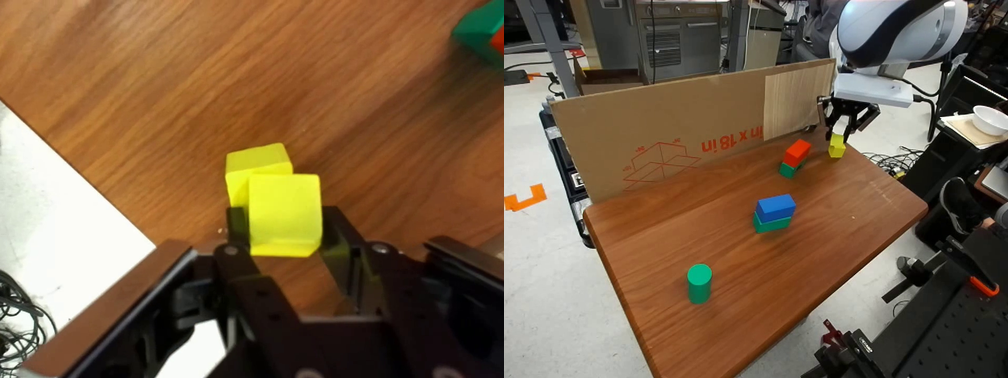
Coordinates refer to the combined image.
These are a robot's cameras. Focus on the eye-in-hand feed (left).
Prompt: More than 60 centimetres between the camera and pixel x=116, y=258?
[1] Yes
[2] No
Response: 1

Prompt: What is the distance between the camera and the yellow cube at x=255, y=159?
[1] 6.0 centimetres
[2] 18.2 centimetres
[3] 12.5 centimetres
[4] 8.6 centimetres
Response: 2

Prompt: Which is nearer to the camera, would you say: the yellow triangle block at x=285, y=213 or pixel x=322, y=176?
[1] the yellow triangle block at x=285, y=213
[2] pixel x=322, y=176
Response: 1

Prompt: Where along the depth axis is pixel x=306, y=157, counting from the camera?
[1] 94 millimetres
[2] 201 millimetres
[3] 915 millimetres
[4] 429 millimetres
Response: 2

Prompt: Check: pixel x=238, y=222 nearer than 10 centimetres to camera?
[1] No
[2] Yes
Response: 1

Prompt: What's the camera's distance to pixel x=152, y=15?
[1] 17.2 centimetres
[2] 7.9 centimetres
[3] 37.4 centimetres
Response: 1

